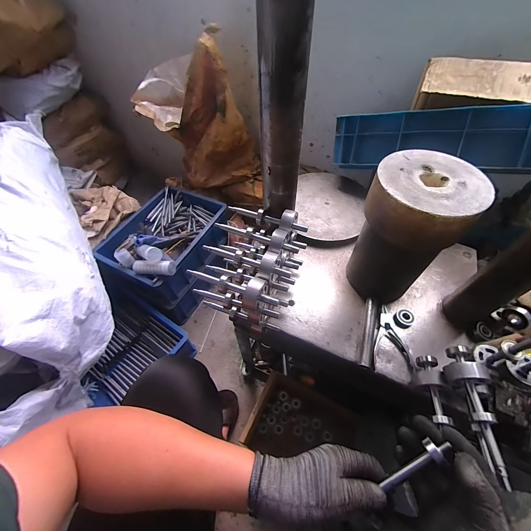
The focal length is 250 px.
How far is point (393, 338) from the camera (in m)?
0.460
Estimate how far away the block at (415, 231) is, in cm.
44.1
